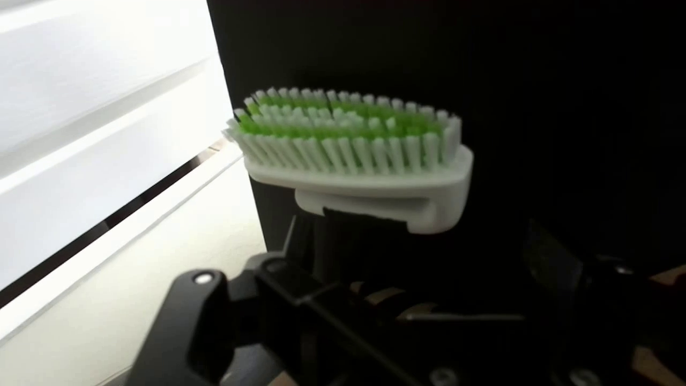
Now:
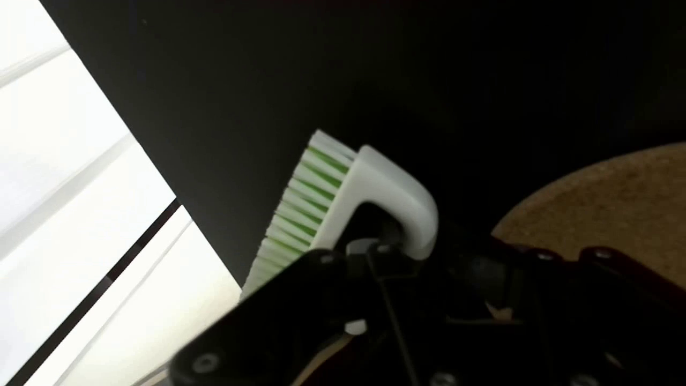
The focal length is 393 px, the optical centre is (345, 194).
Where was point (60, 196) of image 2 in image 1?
[87, 129]
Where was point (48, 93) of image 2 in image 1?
[102, 21]
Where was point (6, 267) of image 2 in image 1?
[14, 188]
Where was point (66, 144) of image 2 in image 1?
[106, 78]
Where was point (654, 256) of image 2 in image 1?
out of view
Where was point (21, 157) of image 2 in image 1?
[58, 80]
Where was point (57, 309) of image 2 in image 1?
[54, 244]
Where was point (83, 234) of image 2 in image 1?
[99, 174]
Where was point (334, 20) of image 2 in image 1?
out of view
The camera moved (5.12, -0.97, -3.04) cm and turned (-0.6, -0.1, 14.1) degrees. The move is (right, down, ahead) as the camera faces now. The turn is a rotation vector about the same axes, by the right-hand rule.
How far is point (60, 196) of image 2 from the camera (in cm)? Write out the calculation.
Same point in image 1: (87, 129)
Lens distortion: small
Corrected for the turn = (87, 129) rotated by (0.6, 0.1, -14.1) degrees = (79, 190)
Disparity in x = 79 - 60 = 19 px
Pixels from centre = 79 - 345 = -266 px
Depth = (focal length * move right - pixels from centre * move ahead) / disparity = (393 * 5.12 - (-266) * (-3.04)) / 19 = (2012.16 - 808.64) / 19 = 1203.52 / 19 = 63.3 cm
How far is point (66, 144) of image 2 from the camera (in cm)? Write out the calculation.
Same point in image 1: (106, 78)
Lens distortion: small
Corrected for the turn = (106, 78) rotated by (0.6, 0.1, -14.1) degrees = (85, 135)
Disparity in x = 85 - 66 = 19 px
Pixels from centre = 85 - 345 = -260 px
Depth = (focal length * move right - pixels from centre * move ahead) / disparity = (393 * 5.12 - (-260) * (-3.04)) / 19 = (2012.16 - 790.4) / 19 = 1221.76 / 19 = 64.3 cm
